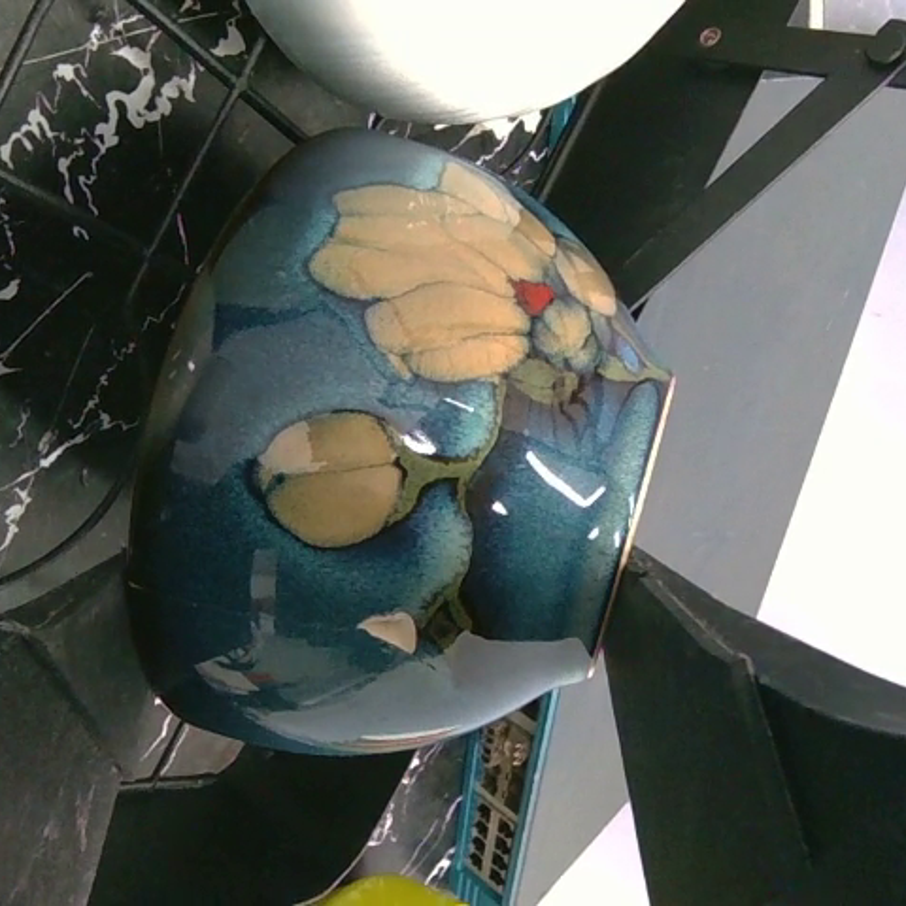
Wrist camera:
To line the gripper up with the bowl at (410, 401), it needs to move 0.6 centimetres right.
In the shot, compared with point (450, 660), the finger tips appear higher.
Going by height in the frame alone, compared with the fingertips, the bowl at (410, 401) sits higher.
